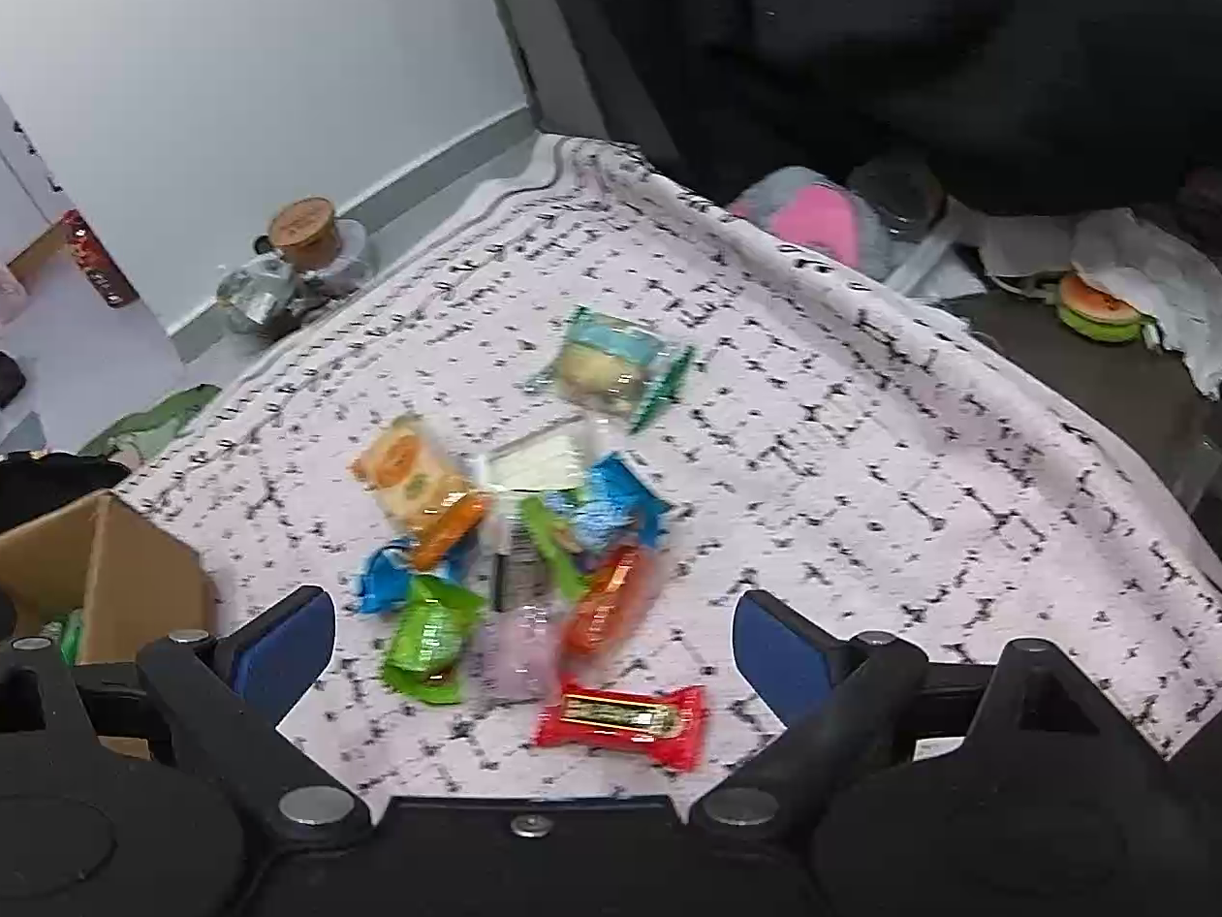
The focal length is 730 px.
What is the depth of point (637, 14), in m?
0.369
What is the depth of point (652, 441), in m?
0.356
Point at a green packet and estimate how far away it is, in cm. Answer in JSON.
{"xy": [428, 637], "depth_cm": 30.2}
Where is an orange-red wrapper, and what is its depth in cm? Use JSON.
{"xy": [609, 607], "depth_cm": 29.3}
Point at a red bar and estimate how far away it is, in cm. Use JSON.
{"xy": [622, 719], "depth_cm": 26.4}
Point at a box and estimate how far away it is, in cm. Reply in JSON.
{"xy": [122, 569], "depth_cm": 31.0}
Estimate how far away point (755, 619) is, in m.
0.120
